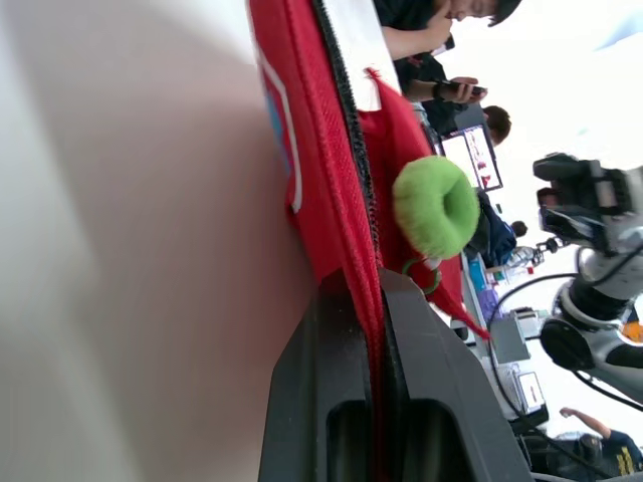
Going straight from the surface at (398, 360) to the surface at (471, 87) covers 118.5 centimeters.
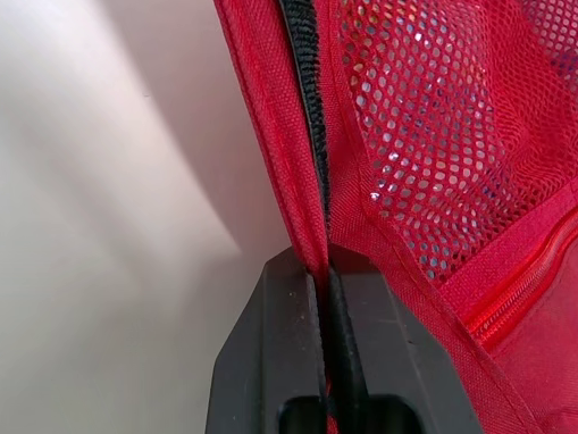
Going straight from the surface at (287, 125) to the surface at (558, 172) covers 12.2 centimeters.
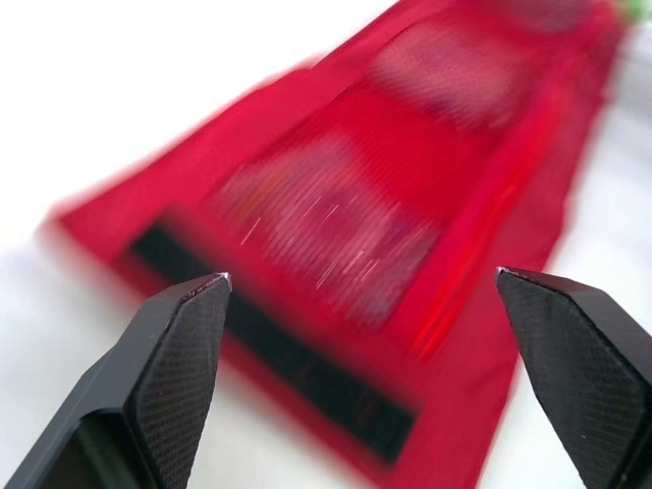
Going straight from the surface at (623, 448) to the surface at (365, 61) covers 24.5 centimeters.
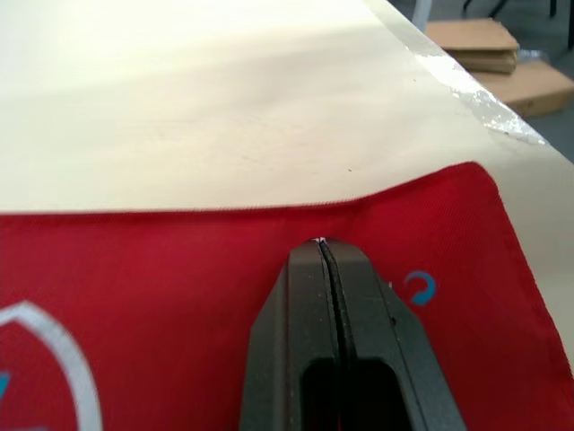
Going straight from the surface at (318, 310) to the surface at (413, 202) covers 6.2 centimeters.
